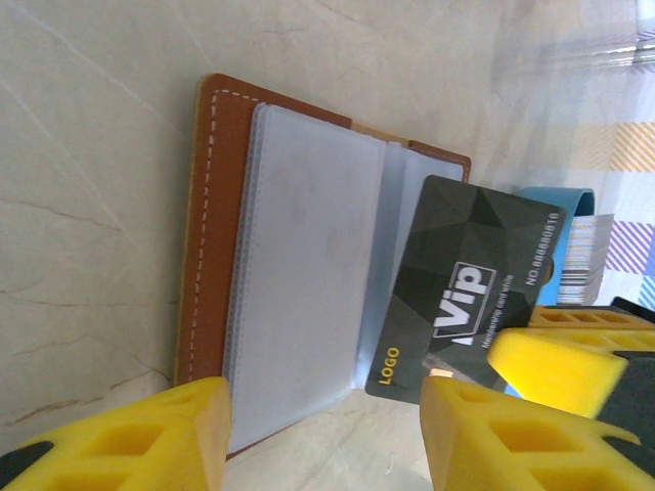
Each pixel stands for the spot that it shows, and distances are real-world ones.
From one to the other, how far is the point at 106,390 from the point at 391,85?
138 mm

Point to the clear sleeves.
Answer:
(307, 267)

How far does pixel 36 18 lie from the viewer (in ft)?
0.233

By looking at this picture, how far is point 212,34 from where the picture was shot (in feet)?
0.316

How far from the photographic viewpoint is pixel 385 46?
14.9cm

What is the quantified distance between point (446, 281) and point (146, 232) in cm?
10.1

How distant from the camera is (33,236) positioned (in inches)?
3.00

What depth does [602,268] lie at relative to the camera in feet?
0.948

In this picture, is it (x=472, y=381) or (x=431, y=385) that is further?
(x=472, y=381)

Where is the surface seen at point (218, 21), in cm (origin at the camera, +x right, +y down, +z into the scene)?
(-2.5, -5.5, 9.7)

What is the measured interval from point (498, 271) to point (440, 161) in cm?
6.1

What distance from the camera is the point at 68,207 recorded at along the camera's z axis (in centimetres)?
8.0

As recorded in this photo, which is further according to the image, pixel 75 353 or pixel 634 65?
pixel 634 65

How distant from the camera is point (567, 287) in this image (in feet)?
0.835

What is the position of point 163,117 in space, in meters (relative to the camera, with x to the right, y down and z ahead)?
(-0.036, -0.030, 0.091)

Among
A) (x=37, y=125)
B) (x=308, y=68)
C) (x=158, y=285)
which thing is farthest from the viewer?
(x=308, y=68)

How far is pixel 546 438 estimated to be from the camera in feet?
0.225

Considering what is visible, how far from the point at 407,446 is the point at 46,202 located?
221mm

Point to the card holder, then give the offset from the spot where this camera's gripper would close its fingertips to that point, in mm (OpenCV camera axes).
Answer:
(210,235), offset (-27, -38, 3)
